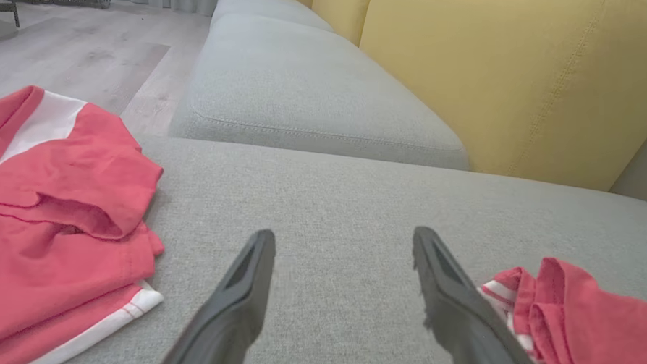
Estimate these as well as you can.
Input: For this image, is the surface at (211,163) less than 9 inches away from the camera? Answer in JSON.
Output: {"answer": false}
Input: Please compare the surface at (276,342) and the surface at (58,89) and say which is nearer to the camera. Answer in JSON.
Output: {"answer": "surface at (276,342)"}
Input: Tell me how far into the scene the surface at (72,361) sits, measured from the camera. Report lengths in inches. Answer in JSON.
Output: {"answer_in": 6.6}
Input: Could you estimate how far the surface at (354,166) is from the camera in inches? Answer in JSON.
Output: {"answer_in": 16.8}
